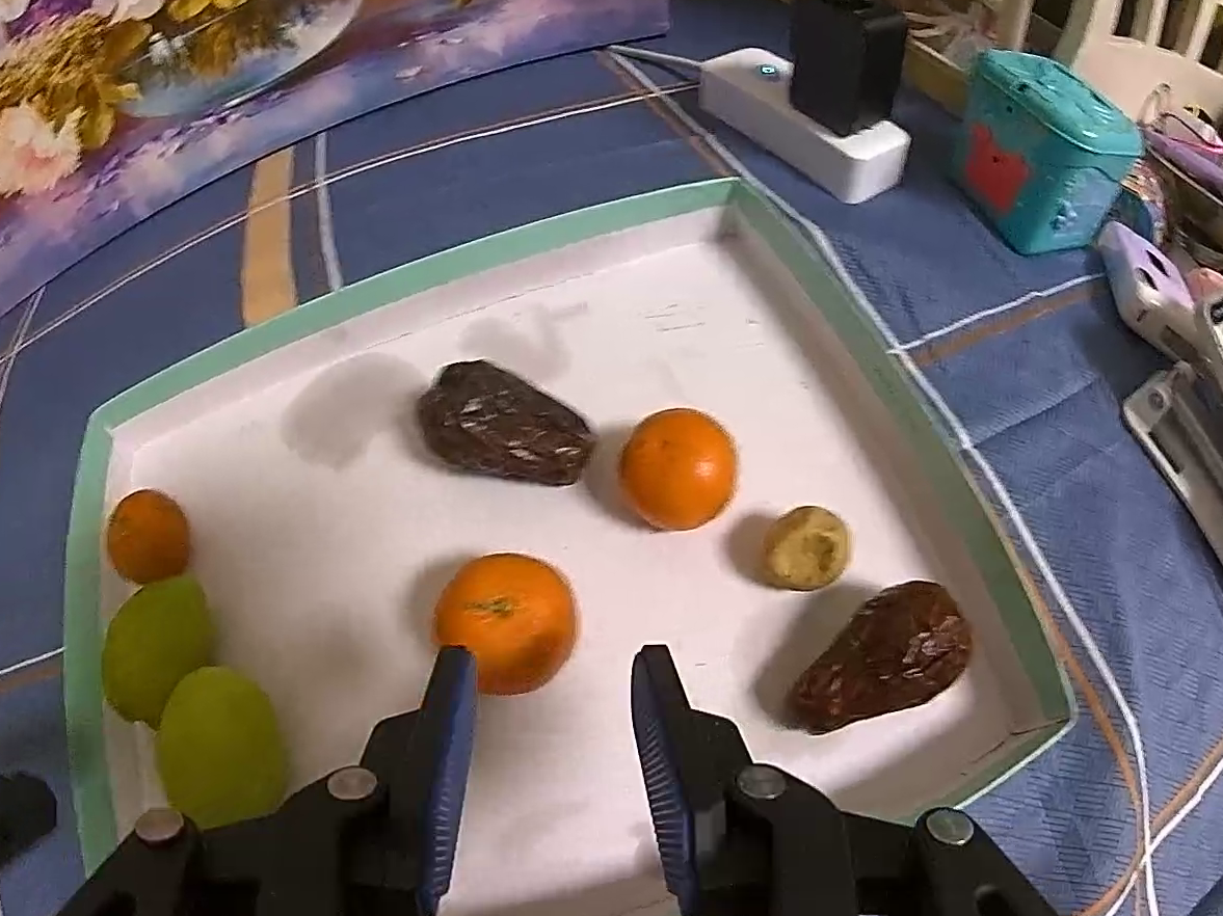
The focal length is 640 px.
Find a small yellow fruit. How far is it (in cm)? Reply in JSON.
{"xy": [806, 543], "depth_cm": 16.7}
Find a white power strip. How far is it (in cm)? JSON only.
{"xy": [743, 89], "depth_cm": 27.2}
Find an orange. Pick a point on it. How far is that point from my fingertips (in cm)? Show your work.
Where the fingertips would meet: at (552, 677), depth ≈ 12.9 cm
Orange: at (506, 604), depth ≈ 15.9 cm
Ahead = object depth − fingertip depth = 15.9 − 12.9 = 3.0 cm
Right of the fingertips ≈ -1.1 cm
Down from the fingertips ≈ -1.0 cm
Distance = √(ahead² + right² + down²) = √(3.0² + (-1.1)² + (-1.0)²) = 3.3 cm
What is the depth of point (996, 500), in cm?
18.5
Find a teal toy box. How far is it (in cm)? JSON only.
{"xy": [1043, 155], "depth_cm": 18.7}
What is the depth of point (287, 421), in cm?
23.8
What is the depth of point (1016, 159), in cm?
20.5
